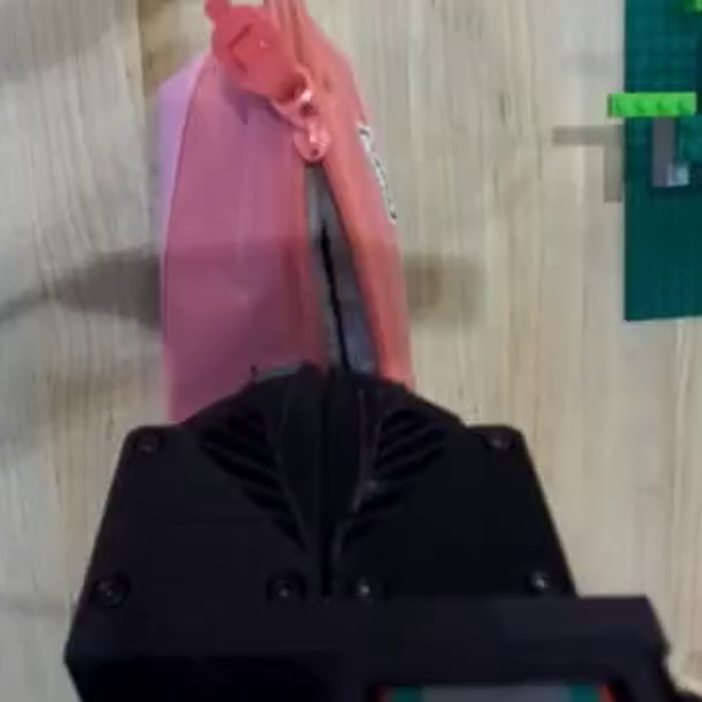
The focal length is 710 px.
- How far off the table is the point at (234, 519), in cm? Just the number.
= 19.1
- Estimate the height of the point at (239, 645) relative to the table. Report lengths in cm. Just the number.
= 21.9
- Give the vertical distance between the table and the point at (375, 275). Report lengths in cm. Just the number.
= 10.4
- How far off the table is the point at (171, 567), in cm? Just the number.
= 19.9
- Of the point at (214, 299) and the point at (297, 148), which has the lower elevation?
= point at (214, 299)
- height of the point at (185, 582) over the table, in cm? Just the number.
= 20.3
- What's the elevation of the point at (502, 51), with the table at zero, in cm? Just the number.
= 0.0
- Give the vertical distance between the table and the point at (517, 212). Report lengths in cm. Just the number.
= 0.0
